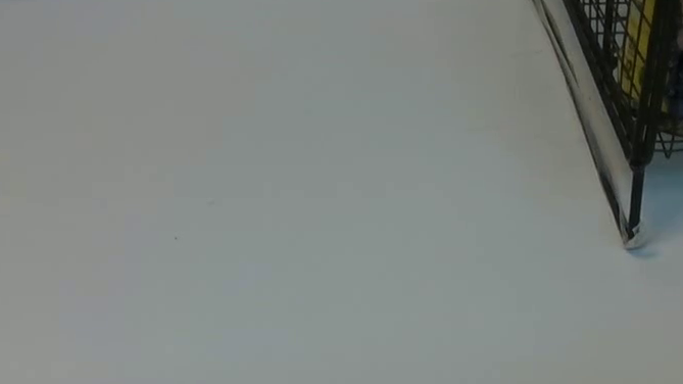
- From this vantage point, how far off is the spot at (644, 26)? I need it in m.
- The spot at (644, 26) sits about 0.323 meters away.
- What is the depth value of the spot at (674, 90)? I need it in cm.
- I'd estimate 32.6 centimeters.
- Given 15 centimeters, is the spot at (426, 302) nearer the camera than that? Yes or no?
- no
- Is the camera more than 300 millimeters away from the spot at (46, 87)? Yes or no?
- yes
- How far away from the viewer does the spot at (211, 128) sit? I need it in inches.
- Looks like 17.7 inches.
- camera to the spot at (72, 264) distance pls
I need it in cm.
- Depth: 37.5 centimeters.
